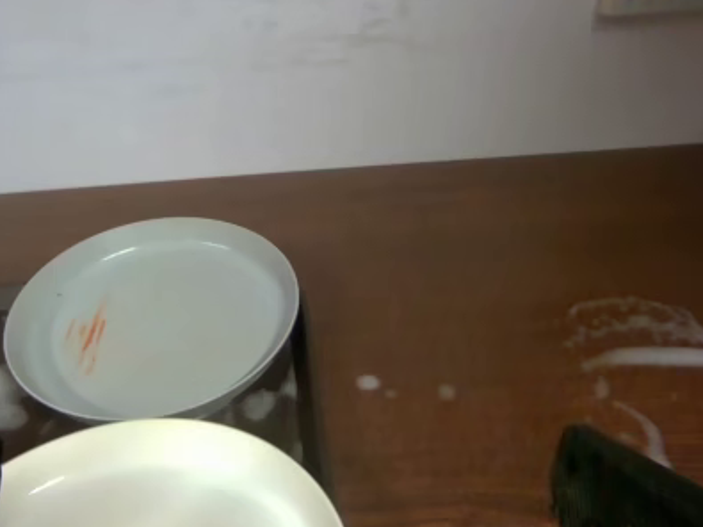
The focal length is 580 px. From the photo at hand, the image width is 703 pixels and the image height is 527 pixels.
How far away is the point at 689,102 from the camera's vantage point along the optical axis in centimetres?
65.1

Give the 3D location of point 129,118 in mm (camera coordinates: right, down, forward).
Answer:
(-228, -149, 561)

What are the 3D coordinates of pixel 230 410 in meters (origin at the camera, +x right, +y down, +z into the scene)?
(-0.069, 0.083, 0.324)

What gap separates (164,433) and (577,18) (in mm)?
541

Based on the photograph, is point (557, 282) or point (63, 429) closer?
point (63, 429)

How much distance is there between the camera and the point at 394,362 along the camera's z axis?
0.368 m

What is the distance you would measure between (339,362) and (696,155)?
0.494 m

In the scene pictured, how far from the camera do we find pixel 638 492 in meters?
0.080

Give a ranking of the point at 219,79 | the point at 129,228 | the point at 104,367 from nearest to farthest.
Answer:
the point at 104,367 < the point at 129,228 < the point at 219,79

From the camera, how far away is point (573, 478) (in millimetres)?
95

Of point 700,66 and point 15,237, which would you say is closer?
point 15,237

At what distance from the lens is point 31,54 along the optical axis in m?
0.513

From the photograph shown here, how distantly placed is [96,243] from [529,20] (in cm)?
45.6

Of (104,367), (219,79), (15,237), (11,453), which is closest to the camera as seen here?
(11,453)

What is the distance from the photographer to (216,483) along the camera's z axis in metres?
0.275

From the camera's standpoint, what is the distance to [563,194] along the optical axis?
0.571 m

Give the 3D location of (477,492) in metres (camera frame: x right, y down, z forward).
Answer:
(0.059, 0.109, 0.291)

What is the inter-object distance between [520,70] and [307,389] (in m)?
0.425

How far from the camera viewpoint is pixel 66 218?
52.8 cm

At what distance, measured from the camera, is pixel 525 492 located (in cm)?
29.3

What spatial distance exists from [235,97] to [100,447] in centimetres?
39.2

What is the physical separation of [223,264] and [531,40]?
0.388 meters

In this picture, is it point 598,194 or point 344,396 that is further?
point 598,194
